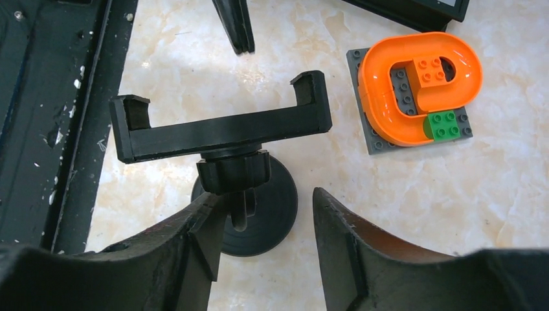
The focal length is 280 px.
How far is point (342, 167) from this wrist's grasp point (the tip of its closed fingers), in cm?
18.9

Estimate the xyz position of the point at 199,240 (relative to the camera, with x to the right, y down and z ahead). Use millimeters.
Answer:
(-27, 30, 101)

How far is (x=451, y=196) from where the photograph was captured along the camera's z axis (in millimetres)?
324

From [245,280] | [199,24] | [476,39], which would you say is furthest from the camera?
[476,39]

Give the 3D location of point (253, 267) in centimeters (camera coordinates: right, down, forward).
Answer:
(-2.2, 11.6, 29.4)

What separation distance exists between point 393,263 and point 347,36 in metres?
0.345

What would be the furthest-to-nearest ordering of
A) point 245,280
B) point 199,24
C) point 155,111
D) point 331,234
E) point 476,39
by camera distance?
point 476,39 > point 199,24 > point 155,111 > point 245,280 > point 331,234

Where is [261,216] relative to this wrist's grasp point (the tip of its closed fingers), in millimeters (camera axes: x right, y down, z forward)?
(-10, 41, 145)

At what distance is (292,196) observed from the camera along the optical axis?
0.300 m

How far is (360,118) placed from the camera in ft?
1.086

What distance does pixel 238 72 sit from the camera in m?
0.329

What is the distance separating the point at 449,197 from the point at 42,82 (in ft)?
1.571

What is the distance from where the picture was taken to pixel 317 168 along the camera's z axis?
1.041 feet

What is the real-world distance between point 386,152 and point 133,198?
28.8cm

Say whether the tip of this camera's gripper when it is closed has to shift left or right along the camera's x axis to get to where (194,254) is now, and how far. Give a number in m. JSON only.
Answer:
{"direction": "left", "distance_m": 0.024}

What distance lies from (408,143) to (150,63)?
0.997 feet

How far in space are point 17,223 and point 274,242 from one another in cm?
26.2

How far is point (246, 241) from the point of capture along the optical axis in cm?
28.9

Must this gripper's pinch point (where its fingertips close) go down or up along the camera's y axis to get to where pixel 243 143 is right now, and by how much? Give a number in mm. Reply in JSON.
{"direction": "up", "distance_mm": 25}

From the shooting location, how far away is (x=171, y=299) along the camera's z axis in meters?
0.077

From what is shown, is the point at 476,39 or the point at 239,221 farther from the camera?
the point at 476,39

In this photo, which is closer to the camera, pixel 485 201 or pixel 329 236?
pixel 329 236

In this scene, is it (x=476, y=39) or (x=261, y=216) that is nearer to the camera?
(x=261, y=216)

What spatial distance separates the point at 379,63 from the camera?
0.317m

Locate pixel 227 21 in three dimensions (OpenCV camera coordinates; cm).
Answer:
(-1.5, -4.5, 9.1)

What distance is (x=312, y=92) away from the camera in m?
0.099

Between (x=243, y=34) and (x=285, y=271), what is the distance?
0.260m
